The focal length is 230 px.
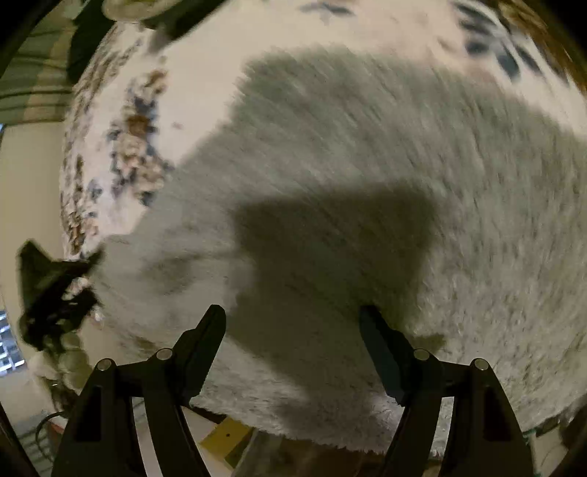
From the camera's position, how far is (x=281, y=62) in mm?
132

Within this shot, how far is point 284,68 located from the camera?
131 millimetres

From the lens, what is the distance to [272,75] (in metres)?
0.135

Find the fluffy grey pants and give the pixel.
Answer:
(366,205)

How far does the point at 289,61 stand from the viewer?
0.129 m

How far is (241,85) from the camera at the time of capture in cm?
14.7

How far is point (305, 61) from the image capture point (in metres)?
0.124

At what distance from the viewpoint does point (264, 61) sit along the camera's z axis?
137 mm

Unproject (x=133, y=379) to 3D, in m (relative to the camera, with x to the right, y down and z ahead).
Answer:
(-0.056, 0.046, 0.056)

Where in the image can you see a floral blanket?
[121,122]

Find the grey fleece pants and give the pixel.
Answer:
[366, 183]

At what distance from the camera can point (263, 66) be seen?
138 millimetres
